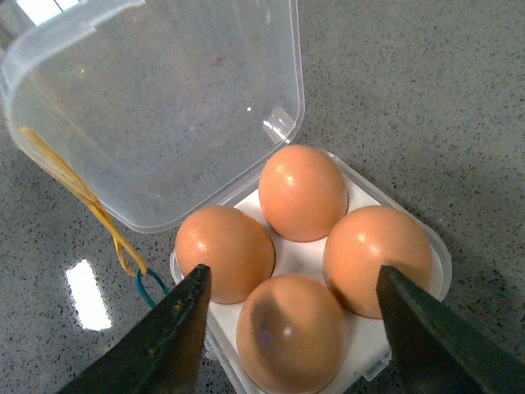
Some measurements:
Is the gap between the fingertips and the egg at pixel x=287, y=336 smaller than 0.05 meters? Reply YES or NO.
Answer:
YES.
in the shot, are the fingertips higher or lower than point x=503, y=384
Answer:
Higher.
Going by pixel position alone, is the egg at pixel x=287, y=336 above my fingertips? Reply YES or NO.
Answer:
NO.
